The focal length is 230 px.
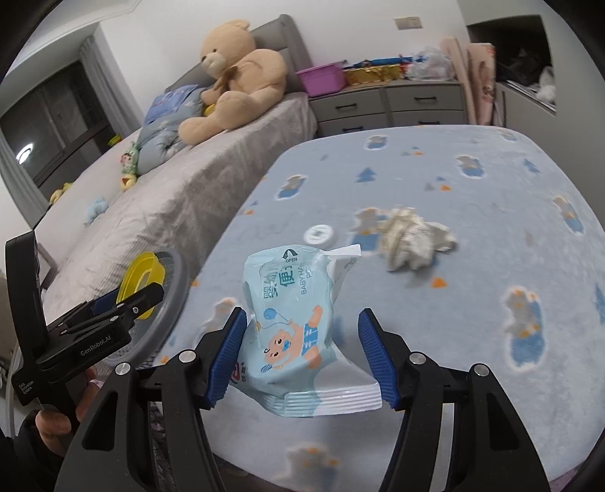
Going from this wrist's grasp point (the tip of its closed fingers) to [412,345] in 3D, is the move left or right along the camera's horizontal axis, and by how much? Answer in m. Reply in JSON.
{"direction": "right", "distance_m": 0.096}

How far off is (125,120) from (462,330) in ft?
8.86

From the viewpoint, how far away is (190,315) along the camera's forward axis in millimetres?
299

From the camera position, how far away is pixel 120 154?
4.660 feet

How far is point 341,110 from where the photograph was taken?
1.18 m

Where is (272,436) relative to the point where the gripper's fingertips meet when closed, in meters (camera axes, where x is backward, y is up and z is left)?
(-0.029, -0.127, 0.029)

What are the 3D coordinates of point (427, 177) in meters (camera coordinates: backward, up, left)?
(-0.325, 0.123, -0.202)

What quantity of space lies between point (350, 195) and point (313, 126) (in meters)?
1.10

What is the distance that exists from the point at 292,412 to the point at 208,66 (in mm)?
1670

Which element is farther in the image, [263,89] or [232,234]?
[263,89]

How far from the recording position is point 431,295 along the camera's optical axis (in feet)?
0.66

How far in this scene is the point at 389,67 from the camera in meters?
1.00

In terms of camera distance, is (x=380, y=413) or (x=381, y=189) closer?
(x=380, y=413)

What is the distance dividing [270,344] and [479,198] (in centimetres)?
33.6

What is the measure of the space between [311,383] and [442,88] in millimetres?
1417

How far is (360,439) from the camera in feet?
0.45

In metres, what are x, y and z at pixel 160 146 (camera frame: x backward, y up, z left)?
(-1.214, 0.709, 0.948)

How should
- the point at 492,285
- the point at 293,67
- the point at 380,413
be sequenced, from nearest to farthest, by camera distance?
1. the point at 380,413
2. the point at 492,285
3. the point at 293,67

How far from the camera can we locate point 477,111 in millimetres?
840

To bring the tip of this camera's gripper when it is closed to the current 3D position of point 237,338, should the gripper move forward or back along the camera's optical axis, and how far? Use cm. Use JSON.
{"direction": "back", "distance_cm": 3.0}

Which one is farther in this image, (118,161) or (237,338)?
(118,161)

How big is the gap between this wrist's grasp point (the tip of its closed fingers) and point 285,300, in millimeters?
28

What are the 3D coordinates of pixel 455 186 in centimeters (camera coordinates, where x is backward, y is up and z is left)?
(-29.1, 10.3, -23.4)

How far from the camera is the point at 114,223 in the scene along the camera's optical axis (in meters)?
0.67

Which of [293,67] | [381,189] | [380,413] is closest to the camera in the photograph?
[380,413]

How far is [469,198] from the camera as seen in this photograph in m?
0.27

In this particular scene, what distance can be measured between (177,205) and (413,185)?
609 mm
